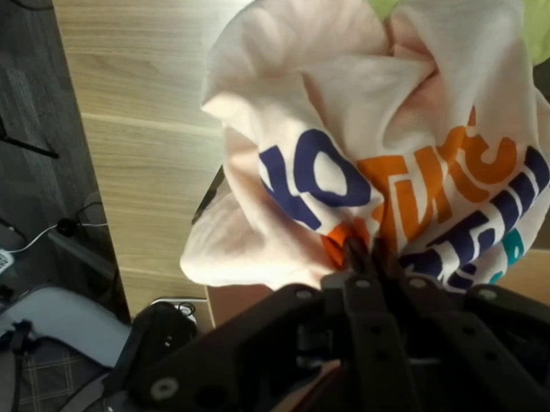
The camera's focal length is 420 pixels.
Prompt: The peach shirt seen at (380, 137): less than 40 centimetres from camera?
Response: Yes.

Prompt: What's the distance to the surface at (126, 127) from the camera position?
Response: Approximately 56.8 centimetres.

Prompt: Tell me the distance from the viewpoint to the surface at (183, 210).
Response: Approximately 63.6 centimetres.

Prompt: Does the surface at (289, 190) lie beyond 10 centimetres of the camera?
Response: Yes.

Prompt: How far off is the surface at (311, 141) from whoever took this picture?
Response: Approximately 16.4 centimetres.

